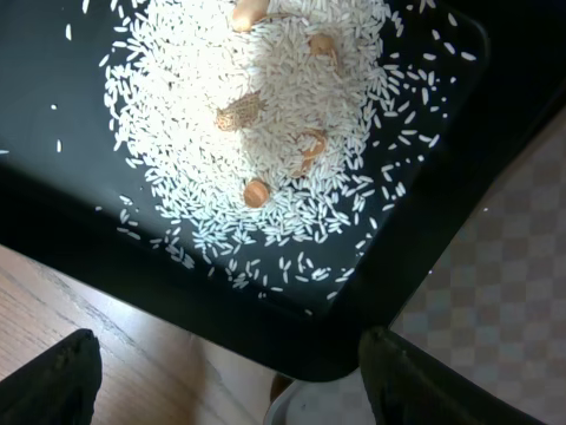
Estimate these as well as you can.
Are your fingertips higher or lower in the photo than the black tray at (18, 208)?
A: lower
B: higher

A

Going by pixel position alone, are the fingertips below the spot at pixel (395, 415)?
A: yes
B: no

B

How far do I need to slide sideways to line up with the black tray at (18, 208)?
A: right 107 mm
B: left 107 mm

B

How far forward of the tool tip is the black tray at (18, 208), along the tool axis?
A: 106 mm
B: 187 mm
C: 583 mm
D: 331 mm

A

